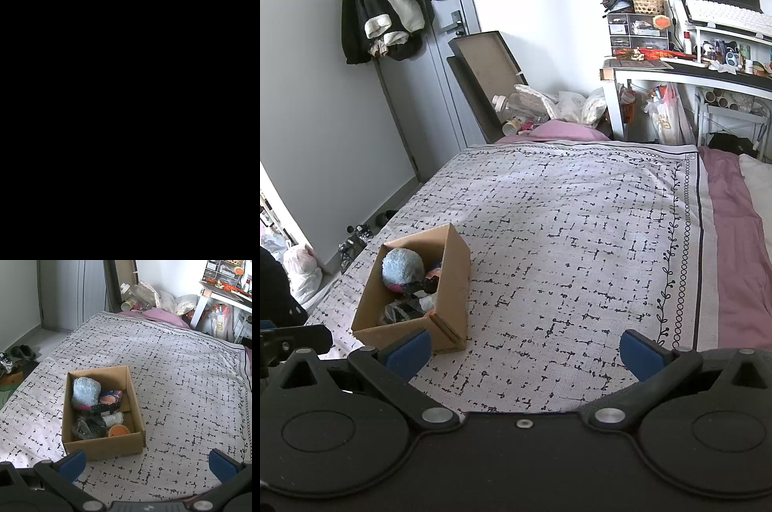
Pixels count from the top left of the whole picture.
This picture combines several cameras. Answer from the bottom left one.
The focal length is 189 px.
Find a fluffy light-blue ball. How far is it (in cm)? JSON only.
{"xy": [86, 390], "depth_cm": 39.2}
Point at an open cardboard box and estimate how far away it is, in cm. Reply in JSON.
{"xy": [104, 448], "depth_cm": 34.1}
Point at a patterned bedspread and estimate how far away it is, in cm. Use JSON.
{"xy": [188, 388], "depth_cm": 55.6}
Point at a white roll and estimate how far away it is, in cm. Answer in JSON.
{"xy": [113, 418], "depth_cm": 41.1}
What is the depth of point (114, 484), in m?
0.354
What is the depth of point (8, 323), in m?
1.124
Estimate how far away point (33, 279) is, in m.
1.153
